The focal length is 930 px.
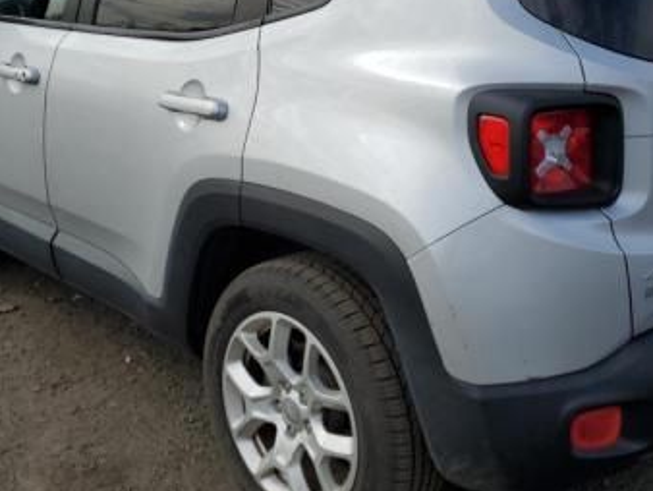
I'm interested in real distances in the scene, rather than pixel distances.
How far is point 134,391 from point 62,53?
4.01 ft

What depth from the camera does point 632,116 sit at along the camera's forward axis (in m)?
1.94

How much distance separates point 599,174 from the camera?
6.40 feet

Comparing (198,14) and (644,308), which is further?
(198,14)

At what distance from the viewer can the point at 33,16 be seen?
3228 millimetres

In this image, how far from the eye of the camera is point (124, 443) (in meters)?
3.09

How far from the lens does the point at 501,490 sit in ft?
6.91

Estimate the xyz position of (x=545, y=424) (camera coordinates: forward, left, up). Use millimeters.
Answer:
(1981, -463, -375)

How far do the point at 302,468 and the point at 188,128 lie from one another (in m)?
0.96

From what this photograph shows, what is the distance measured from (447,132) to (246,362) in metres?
1.02

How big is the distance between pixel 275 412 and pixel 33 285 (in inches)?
84.7

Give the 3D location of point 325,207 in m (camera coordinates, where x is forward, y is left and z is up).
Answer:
(2.16, 0.00, 0.09)

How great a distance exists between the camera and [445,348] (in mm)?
2010

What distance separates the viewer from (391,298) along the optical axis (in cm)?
208

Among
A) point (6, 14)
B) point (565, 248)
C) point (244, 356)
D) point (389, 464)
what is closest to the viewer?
point (565, 248)

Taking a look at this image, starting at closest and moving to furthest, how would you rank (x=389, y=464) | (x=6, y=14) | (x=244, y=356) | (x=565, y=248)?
(x=565, y=248) → (x=389, y=464) → (x=244, y=356) → (x=6, y=14)

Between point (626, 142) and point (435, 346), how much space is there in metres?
0.60

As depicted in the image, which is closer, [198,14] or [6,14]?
[198,14]

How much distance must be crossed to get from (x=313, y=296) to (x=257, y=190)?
30cm

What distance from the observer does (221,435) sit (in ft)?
8.96

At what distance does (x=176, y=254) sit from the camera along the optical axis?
2.66 m

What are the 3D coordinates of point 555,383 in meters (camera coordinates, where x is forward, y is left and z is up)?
(1.97, -0.48, -0.29)

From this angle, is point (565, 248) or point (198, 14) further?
point (198, 14)
